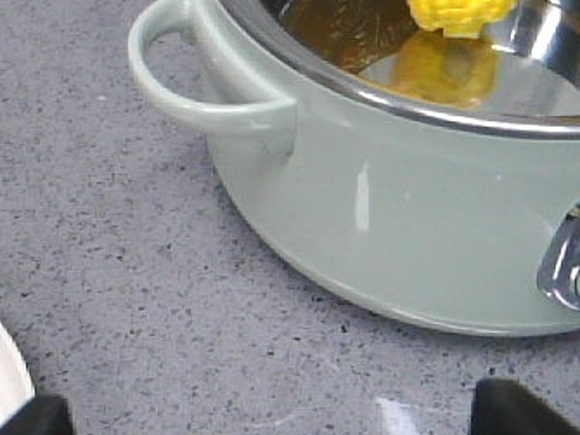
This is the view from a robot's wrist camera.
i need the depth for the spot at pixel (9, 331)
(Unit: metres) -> 0.367
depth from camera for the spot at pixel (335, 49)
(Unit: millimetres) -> 386
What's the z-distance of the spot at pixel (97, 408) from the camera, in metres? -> 0.345
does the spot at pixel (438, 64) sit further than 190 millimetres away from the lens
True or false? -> true
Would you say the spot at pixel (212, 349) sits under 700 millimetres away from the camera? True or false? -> true
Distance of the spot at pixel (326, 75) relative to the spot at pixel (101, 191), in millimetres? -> 184
